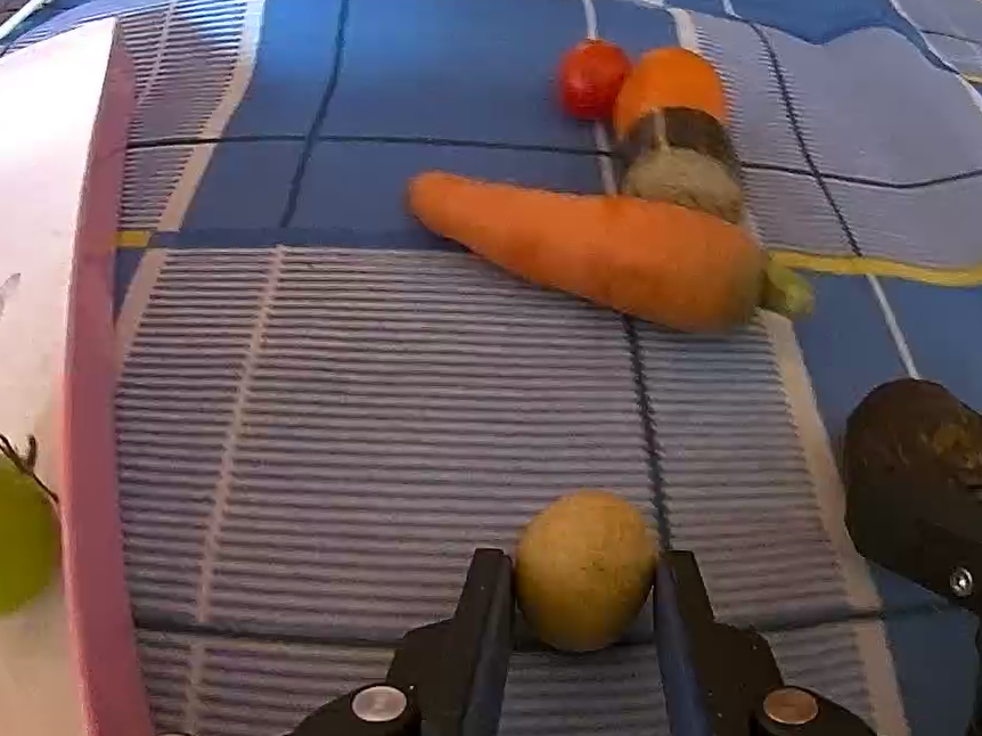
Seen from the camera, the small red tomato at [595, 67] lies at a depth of 0.215 m.
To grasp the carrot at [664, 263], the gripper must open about 0.026 m.
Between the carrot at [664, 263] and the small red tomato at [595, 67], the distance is 0.096 m.
